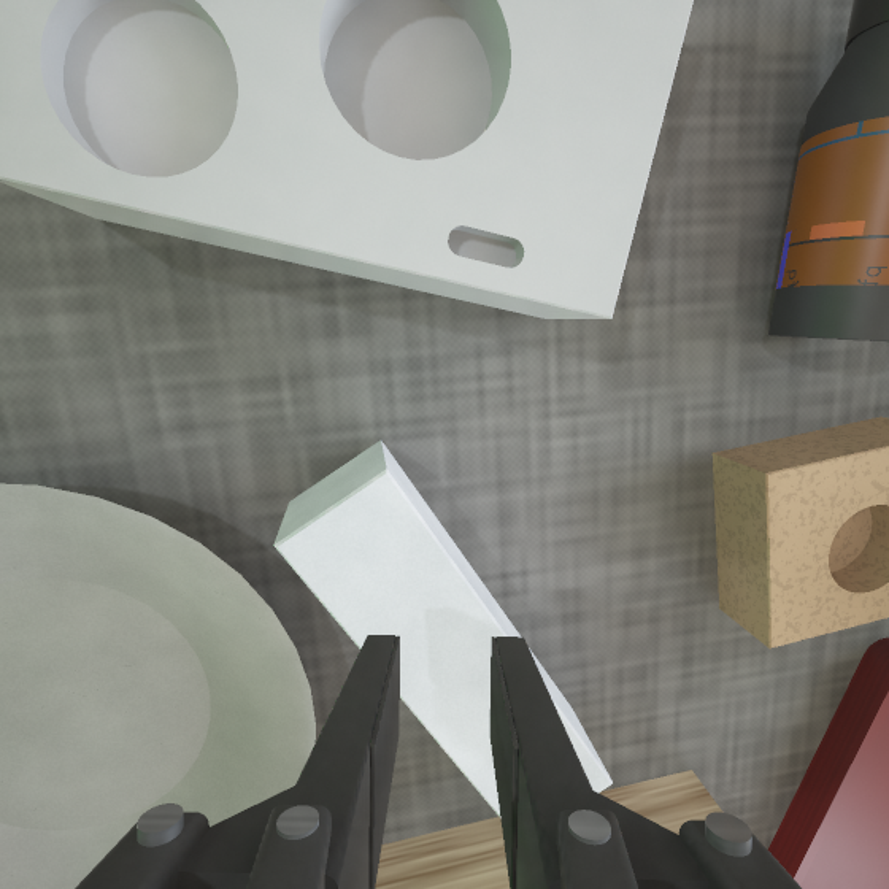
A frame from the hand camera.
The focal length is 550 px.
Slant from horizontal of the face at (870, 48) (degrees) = 75
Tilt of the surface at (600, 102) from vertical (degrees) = 90
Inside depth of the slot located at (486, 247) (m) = 0.007
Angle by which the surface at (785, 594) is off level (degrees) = 0
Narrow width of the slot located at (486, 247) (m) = 0.007
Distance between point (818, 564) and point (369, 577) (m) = 0.152
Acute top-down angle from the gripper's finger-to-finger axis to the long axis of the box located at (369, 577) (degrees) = 56
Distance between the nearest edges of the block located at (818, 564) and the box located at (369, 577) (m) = 0.071
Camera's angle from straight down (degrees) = 16
